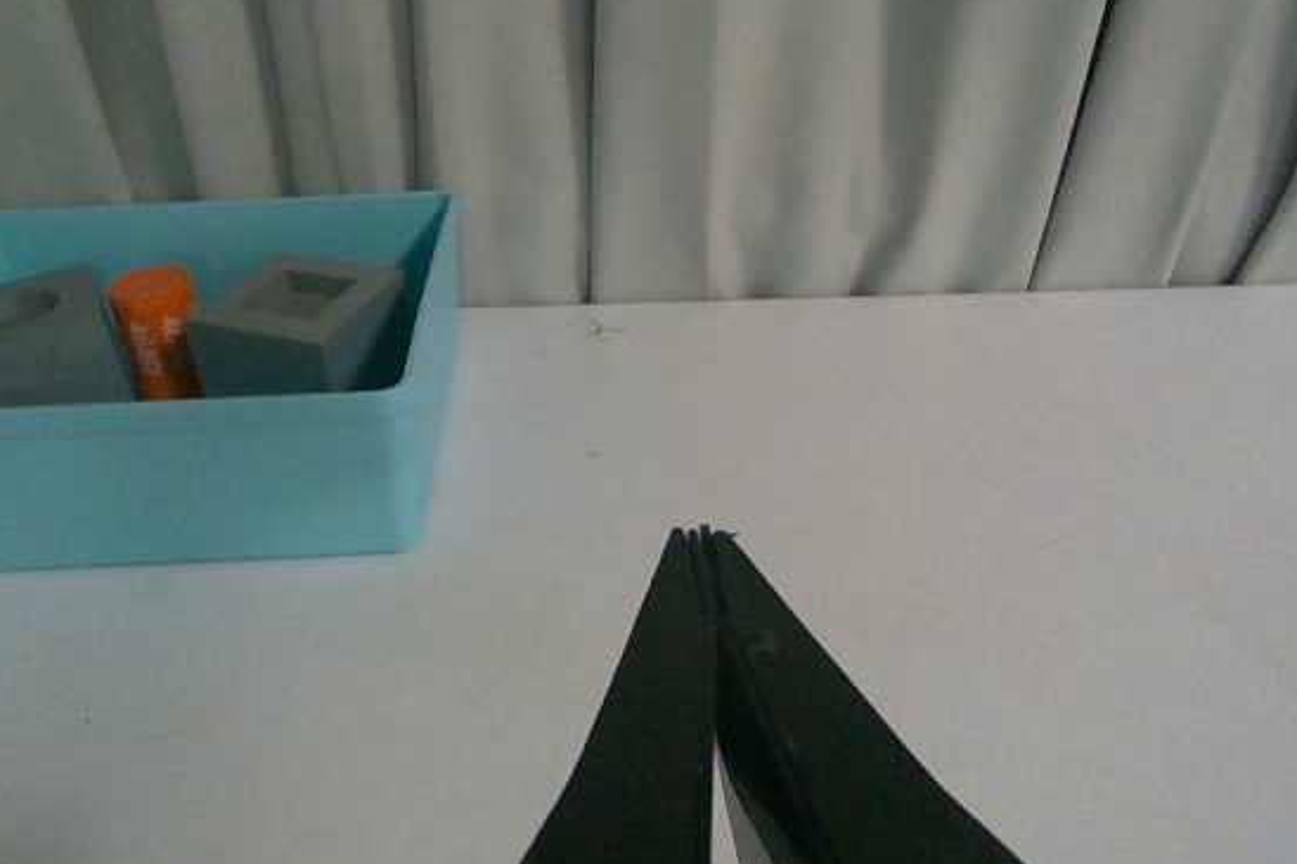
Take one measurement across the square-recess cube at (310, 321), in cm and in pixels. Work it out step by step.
Physical size ≈ 11.2 cm
Endpoints: (187, 329), (395, 317)
Size in pixels = √((395 − 187)² + (329 − 317)²) = 208 px
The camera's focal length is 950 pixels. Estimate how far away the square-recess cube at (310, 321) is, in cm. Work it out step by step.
Depth = focal length × physical size ÷ size in pixels = 950 × 11.2 ÷ 208 = 51.2 cm
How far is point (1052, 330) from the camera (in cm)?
64.2
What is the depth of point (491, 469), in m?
0.530
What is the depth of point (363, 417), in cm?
42.0
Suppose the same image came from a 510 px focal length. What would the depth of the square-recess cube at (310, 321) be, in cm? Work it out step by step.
Depth = focal length × physical size ÷ size in pixels = 510 × 11.2 ÷ 208 = 27.5 cm
